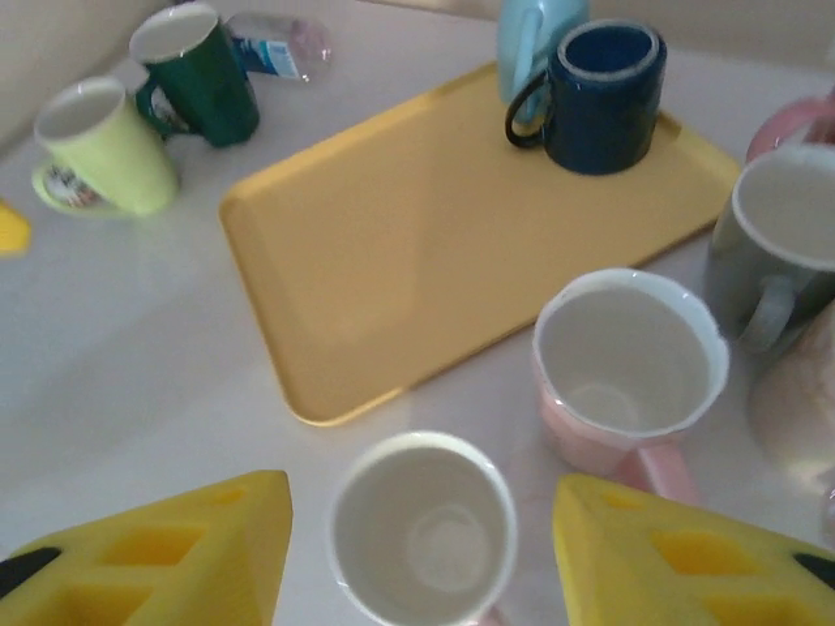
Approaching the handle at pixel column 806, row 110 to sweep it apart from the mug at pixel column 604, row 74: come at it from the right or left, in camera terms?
left
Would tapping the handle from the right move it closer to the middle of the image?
yes
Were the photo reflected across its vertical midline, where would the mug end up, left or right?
left
